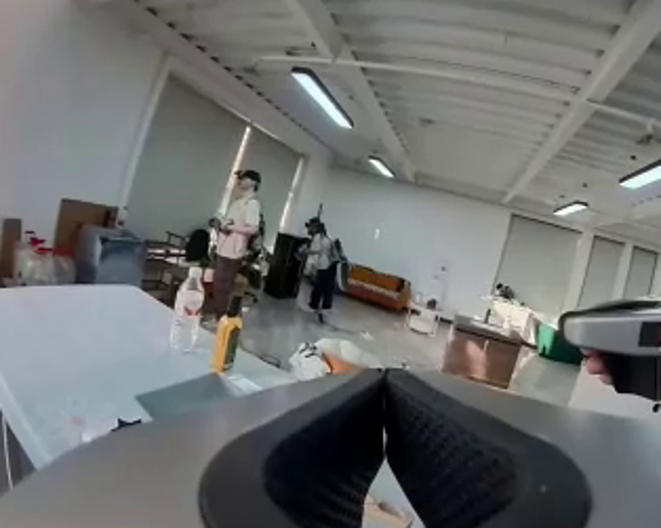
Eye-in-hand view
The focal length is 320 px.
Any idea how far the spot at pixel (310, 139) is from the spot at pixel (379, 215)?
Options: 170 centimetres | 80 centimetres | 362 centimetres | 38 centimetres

170 centimetres

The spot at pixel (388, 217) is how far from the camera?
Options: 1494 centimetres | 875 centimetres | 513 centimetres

513 centimetres

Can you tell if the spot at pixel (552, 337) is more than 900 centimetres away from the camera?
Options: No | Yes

No

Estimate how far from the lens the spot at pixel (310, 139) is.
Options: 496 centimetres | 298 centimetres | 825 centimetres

496 centimetres

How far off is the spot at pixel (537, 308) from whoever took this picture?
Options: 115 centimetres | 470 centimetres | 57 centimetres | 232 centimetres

470 centimetres

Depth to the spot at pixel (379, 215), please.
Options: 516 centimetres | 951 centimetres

516 centimetres

